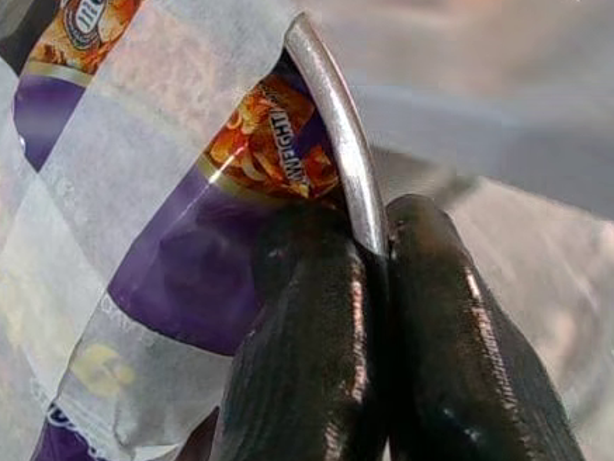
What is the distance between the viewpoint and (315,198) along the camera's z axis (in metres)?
0.098

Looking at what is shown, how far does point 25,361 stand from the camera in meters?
0.147

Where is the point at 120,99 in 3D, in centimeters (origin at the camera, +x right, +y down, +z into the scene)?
(-4.1, -2.9, 12.3)

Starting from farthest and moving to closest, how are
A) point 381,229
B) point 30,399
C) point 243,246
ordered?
point 30,399
point 243,246
point 381,229

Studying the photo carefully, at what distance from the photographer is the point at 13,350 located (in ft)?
0.497

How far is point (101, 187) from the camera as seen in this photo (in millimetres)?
126

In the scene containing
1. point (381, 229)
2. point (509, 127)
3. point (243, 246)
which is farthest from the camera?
point (509, 127)

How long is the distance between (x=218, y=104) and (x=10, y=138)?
0.085m

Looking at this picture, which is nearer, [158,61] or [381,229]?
[381,229]

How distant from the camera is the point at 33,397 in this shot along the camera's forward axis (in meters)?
0.145

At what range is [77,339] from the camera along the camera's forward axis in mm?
130

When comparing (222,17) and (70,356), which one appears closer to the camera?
(222,17)

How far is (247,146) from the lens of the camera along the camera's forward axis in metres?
0.102

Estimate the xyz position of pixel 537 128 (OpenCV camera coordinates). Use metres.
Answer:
(0.104, -0.046, 0.251)

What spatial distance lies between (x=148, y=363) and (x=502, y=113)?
0.206 m

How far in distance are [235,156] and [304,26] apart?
0.086 feet

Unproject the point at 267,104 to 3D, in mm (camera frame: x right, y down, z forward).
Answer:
(-7, -22, 98)

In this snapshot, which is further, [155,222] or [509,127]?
[509,127]

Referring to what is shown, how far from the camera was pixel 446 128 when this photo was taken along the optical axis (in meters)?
0.294

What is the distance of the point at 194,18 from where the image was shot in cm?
10.5

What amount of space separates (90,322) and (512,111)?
20.8 cm
